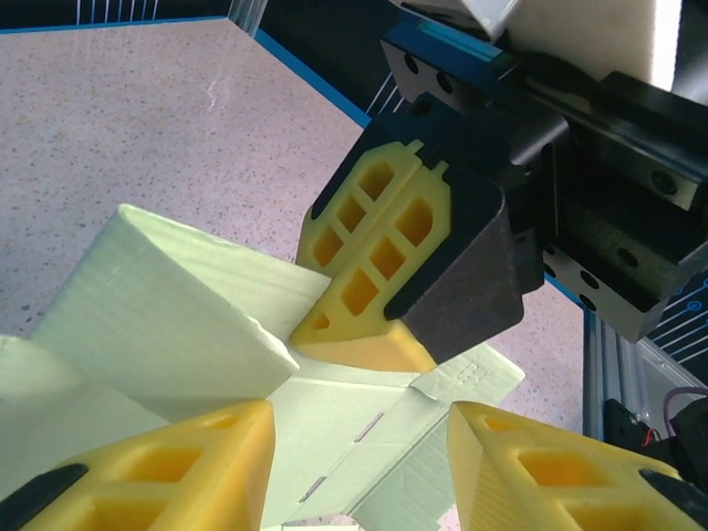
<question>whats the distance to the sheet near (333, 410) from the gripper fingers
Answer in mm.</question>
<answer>73 millimetres</answer>
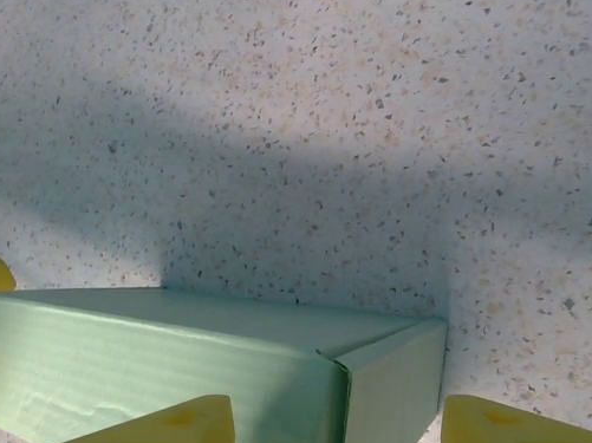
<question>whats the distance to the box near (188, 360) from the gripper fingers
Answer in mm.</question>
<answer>43 millimetres</answer>
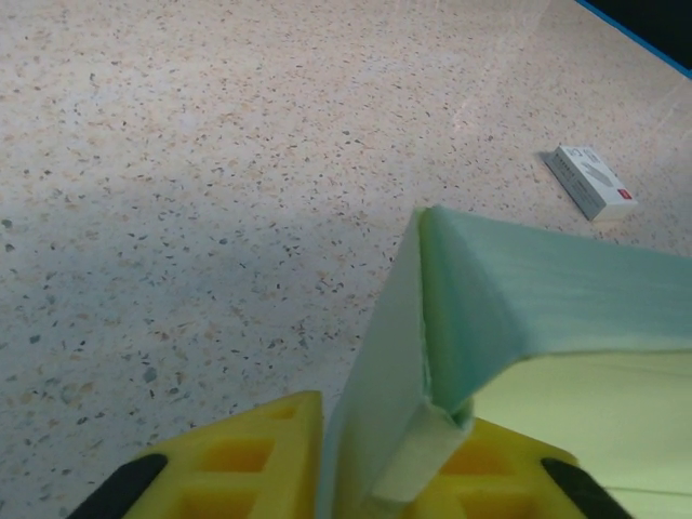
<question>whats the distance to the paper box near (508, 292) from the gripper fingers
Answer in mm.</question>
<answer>49 millimetres</answer>
